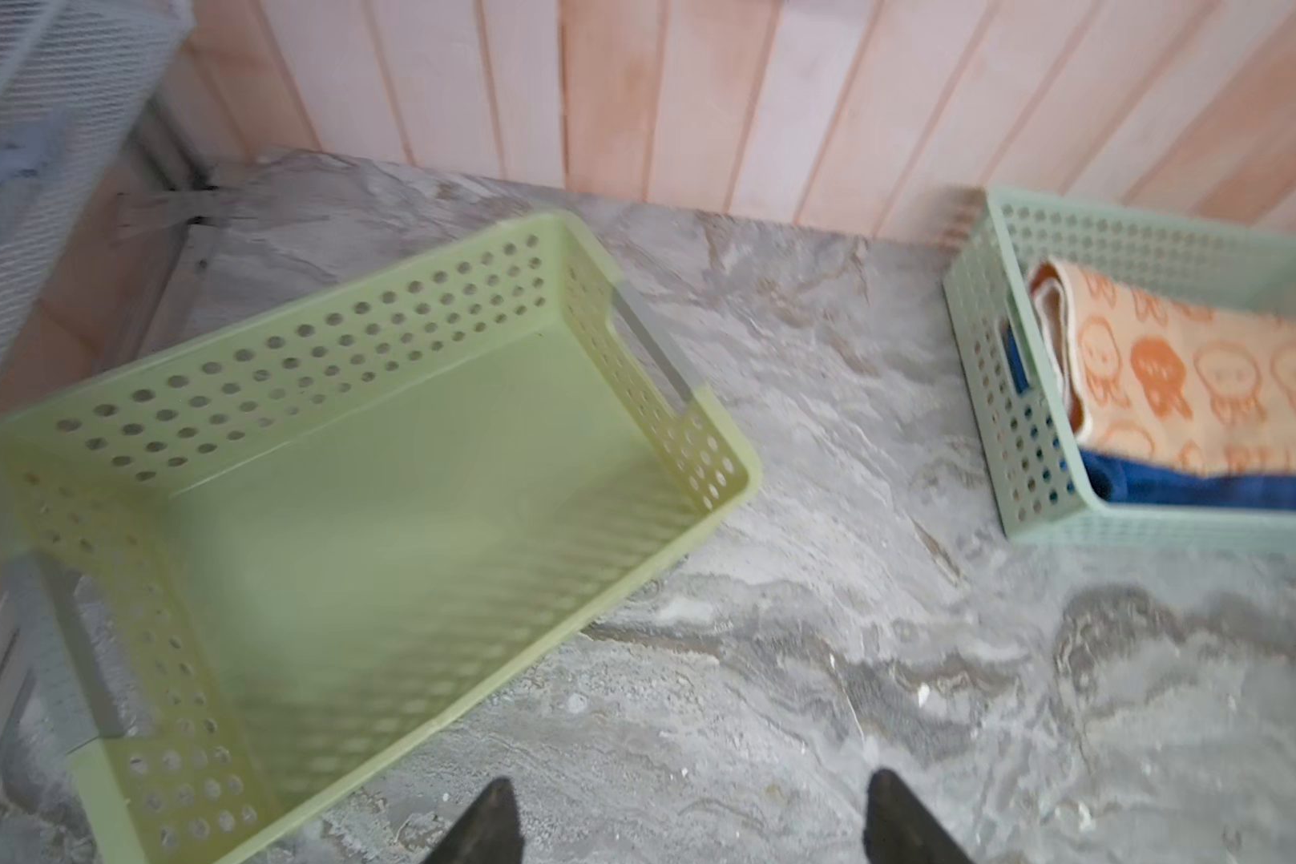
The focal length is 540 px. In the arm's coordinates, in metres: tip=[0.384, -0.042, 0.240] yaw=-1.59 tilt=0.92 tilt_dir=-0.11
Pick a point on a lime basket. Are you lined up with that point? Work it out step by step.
Lime basket: pixel (312, 334)
Going straight down, the gripper lands at: (636, 787)
Offset right in the image: about -0.183 m
Offset up in the image: about 0.205 m
Image right, in the arm's axes = (cos(yaw), sin(yaw)) = (cos(-1.59), sin(-1.59)) = (-0.019, -1.000)
Image up, in the arm's axes = (-sin(yaw), cos(yaw)) = (1.000, -0.019)
Move = offset right * image right + offset up * image up = -0.183 * (-0.019, -1.000) + 0.205 * (1.000, -0.019) = (0.208, 0.179) m
New position = tip + move = (0.384, -0.042) + (0.208, 0.179) = (0.592, 0.137) m
Length of the move = sqrt(0.208^2 + 0.179^2) = 0.274 m
Lined up (within 0.02 m)? 0.274 >= 0.02, so no
